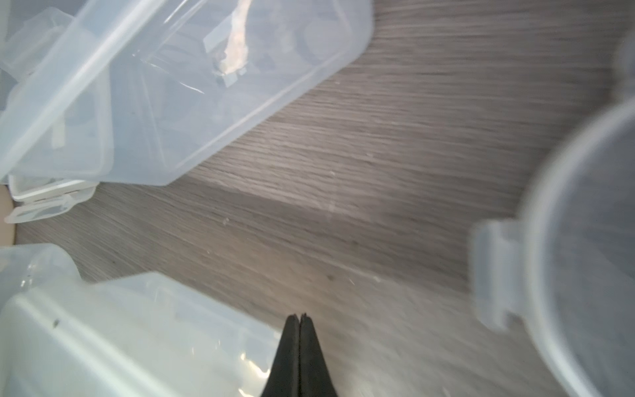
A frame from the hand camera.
The spot at pixel 495,84 and the spot at pixel 251,153: how much farther off is the second one? Tell me briefly.
5.4 centimeters more distance.
If I'm looking through this camera, how far away is the spot at pixel 439,359? Tell me briefly.
Maybe 11.3 centimeters.
Check whether the distance from the camera to the spot at pixel 373,185 is below 8.4 centimeters. Write 1 for yes and 0 for no.
0
Please report the distance between the lens and the spot at pixel 381,194. Answer in a sentence.
The spot at pixel 381,194 sits about 12.7 centimeters away.
